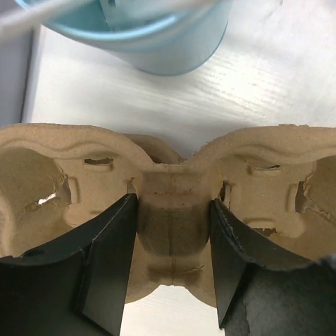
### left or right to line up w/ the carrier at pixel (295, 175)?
right

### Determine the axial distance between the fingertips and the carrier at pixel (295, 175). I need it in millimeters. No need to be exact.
21

